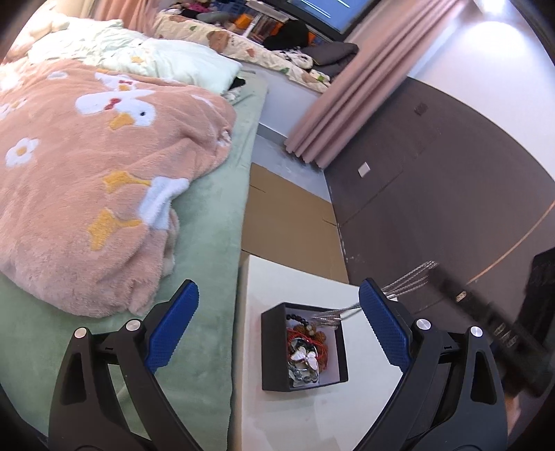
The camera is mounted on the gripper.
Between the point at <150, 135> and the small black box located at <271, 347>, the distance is 14.1 in.
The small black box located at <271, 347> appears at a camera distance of 9.5 in.
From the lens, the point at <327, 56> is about 54.0 in away.
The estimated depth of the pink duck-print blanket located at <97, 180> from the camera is 6.9 in.
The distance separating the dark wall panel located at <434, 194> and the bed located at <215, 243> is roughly 40.6 in.
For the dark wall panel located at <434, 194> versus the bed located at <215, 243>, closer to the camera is the bed.
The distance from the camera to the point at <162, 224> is 9.5 in.
